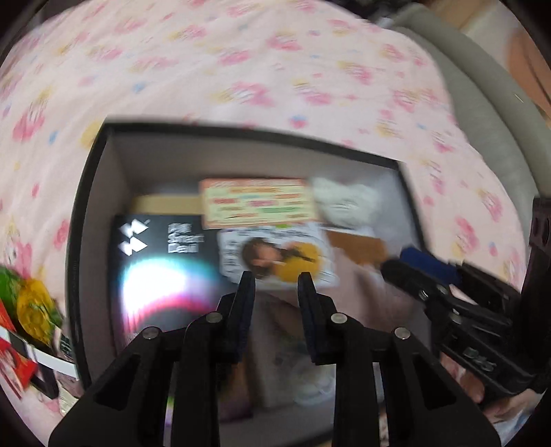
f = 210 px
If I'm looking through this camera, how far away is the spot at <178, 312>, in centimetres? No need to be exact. Its depth is about 14 cm.
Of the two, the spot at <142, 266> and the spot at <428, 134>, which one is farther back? The more distant is the spot at <428, 134>.
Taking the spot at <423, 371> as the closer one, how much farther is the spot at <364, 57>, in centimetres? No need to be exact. Roughly 38 cm farther from the camera.
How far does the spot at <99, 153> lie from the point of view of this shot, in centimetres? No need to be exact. The spot at <99, 153> sits about 10 cm away.
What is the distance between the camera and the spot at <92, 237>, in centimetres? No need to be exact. Maybe 10 cm.
